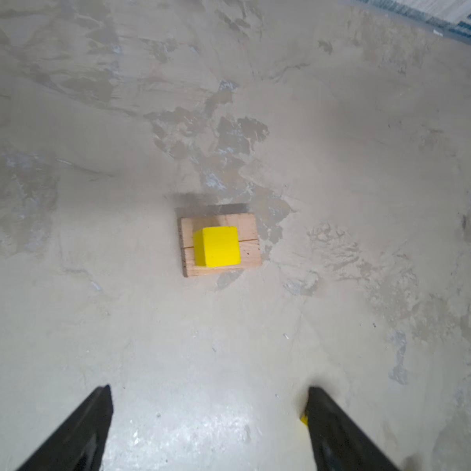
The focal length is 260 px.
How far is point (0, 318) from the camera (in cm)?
19.5
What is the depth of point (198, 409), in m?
0.234
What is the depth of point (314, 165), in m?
0.310
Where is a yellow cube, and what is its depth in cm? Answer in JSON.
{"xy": [215, 241], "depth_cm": 20.9}
